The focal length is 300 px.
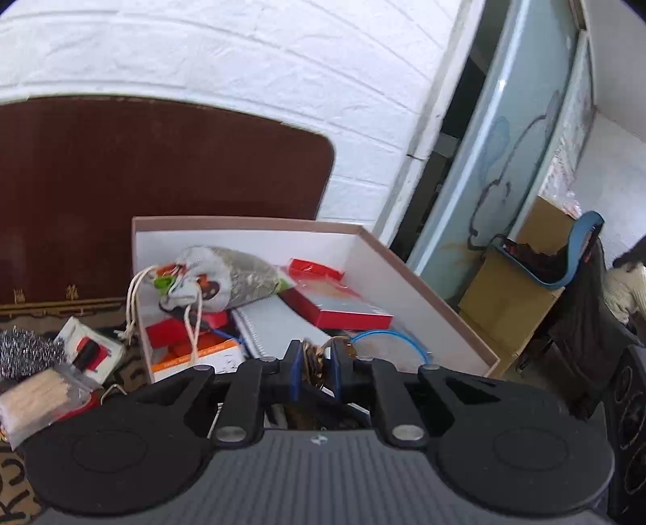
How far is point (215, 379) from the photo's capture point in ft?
0.301

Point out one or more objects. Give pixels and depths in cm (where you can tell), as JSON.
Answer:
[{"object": "box", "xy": [419, 286], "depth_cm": 34.3}, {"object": "scourer", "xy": [24, 354]}, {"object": "pouch", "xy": [226, 278], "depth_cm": 20.9}]

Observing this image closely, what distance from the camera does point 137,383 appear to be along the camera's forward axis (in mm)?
229

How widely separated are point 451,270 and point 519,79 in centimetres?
63.5

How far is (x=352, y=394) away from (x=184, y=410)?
0.180ft

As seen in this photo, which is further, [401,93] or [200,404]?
[401,93]

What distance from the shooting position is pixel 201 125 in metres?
0.250

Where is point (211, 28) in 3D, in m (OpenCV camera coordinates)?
(-0.110, -0.254, 0.219)

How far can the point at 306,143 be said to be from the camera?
0.327 metres

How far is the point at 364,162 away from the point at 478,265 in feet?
2.771

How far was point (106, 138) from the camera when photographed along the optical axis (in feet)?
0.659

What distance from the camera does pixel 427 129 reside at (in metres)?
0.469

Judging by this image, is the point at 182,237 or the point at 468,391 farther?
the point at 182,237

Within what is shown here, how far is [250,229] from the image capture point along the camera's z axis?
0.321 m

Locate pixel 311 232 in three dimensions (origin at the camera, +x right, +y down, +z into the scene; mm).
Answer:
(-8, -52, 375)

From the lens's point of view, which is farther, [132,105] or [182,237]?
[182,237]

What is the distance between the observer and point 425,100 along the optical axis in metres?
0.450

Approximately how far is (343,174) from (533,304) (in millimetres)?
828
